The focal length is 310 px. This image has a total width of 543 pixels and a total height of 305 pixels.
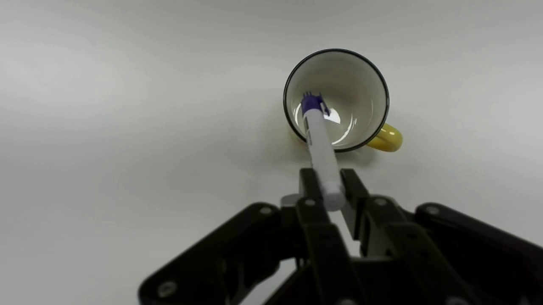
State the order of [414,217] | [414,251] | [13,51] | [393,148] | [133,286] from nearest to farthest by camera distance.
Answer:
[414,251], [414,217], [393,148], [133,286], [13,51]

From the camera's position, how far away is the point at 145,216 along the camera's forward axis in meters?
0.357

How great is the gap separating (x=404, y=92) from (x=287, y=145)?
149 millimetres

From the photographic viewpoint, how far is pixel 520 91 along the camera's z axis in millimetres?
359

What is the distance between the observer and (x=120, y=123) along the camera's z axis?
1.210ft

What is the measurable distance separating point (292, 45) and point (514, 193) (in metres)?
0.304

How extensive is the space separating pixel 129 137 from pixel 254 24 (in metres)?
0.201

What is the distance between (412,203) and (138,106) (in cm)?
33.6

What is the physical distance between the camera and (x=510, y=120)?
35.6 cm

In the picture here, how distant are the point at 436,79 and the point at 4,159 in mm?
517

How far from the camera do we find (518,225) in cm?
34.6

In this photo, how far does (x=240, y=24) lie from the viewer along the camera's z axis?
1.233 feet

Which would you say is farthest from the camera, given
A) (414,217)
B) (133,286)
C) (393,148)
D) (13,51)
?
(13,51)

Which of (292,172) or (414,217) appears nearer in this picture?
(414,217)

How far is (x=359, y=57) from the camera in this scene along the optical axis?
27.7cm

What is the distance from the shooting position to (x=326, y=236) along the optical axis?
0.098 meters

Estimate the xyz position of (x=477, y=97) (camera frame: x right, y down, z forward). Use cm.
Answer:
(23.6, -6.5, 35.9)

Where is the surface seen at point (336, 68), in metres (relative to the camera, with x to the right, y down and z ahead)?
(0.059, -0.079, 0.289)

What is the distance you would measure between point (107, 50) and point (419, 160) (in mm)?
392

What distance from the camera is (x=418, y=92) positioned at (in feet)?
1.187

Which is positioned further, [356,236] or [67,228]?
[67,228]

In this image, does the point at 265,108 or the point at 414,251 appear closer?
the point at 414,251

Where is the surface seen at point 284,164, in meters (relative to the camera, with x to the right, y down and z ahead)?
(0.013, 0.012, 0.358)
